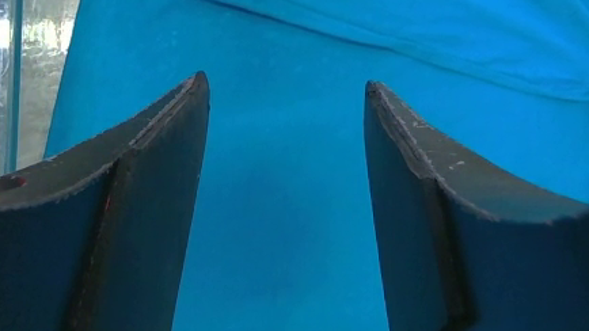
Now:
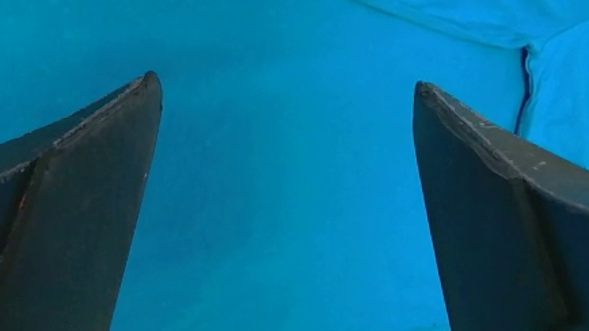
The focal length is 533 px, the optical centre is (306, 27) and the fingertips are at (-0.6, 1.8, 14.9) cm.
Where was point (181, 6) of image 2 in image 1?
[263, 69]
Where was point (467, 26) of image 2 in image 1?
[536, 81]
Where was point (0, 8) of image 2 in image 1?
[122, 74]
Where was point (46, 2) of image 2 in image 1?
[156, 68]
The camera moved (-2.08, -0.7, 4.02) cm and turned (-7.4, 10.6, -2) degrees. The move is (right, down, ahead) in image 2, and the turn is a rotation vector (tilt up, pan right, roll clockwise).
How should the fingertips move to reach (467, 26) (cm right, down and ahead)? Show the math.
Match in image 1: (536, 81)
Lens distortion: small
Corrected for the turn = (536, 81) rotated by (7.4, -10.6, 2) degrees = (425, 16)
Disparity in x = 425 − 467 = -42 px
Pixels from centre = 425 − 306 = 119 px
Depth = (focal length × move right − pixels from centre × move ahead) ÷ disparity = (533 × (-2.08) − 119 × 4.02) ÷ (-42) = (-1108.64 − 478.38) ÷ (-42) = -1587.02 ÷ (-42) = 37.8 cm
Right of the camera = (x − centre x) × depth ÷ focal length = (467 − 306) × 37.8 ÷ 533 = 11.4 cm
Down from the camera = (y − centre y) × depth ÷ focal length = (26 − 27) × 37.8 ÷ 533 = -0.1 cm
Offset = (right, down, depth) − fingertips = (11.4, -0.1, 37.8) − (-0.6, 1.8, 14.9) = (12.0, -1.9, 22.9) cm
Between the fingers? no
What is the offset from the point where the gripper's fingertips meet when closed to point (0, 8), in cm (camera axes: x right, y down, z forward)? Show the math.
Match in image 1: (122, 74)
Lens distortion: small
Corrected for the turn = (122, 74) rotated by (7.4, -10.6, 2) degrees = (3, -3)
Disparity in y = -3 − 8 = -11 px
Pixels from centre = -3 − 27 = -30 px
Depth = (focal length × move down − pixels from centre × move ahead) ÷ disparity = (533 × (-0.7) − (-30) × 4.02) ÷ (-11) = (-373.1 − (-120.6)) ÷ (-11) = -252.5 ÷ (-11) = 23.0 cm
Right of the camera ≈ -13.4 cm
Down from the camera ≈ -0.8 cm
Offset = (right, down, depth) − fingertips = (-13.4, -0.8, 23.0) − (-0.6, 1.8, 14.9) = (-12.8, -2.6, 8.1) cm
Between the fingers? no
